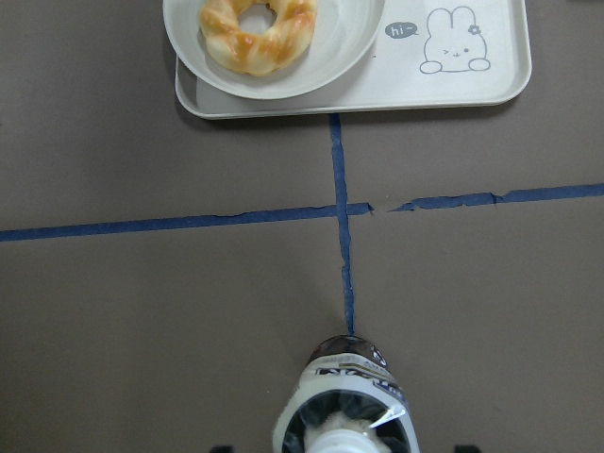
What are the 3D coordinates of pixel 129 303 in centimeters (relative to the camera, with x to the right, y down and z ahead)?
(-15.1, 6.8, 38.0)

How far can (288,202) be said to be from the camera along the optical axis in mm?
380

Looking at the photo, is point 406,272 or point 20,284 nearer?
point 406,272

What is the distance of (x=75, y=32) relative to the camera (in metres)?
0.429

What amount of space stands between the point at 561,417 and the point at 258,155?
1.060ft

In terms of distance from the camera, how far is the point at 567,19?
1.256ft

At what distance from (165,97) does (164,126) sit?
0.029 m

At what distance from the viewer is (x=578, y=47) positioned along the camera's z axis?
0.378 metres

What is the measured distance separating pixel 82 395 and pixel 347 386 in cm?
27.0

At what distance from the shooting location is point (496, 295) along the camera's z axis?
35.2 cm

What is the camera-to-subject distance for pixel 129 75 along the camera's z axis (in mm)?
415

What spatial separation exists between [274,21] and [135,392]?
348 mm

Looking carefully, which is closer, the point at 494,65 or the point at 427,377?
the point at 427,377

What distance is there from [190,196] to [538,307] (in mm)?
306

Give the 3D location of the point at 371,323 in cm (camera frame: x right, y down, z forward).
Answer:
(5.6, 8.1, 35.8)

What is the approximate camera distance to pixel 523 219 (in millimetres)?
359

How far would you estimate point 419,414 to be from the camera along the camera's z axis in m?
0.344

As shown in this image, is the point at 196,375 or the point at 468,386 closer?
the point at 468,386

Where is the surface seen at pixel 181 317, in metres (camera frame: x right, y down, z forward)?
(-0.104, 0.079, 0.374)

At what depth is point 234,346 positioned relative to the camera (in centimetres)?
36.6

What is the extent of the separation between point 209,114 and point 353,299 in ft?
0.674
